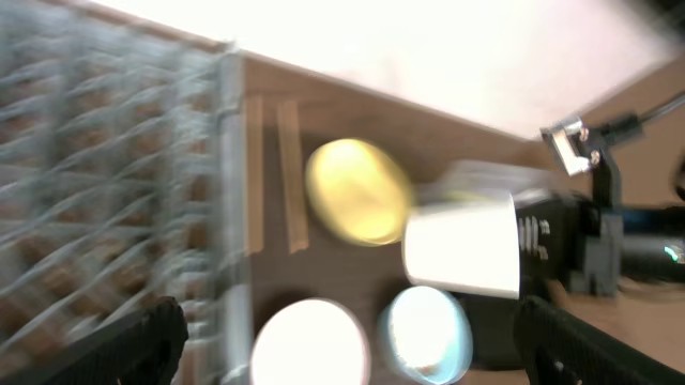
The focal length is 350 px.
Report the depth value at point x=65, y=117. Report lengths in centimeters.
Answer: 37.0 cm
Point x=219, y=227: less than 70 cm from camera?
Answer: yes
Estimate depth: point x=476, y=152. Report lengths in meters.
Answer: 0.835 m
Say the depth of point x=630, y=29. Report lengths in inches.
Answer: 27.9 in
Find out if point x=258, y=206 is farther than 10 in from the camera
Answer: yes
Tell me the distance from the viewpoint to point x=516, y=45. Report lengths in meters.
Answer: 0.687 m
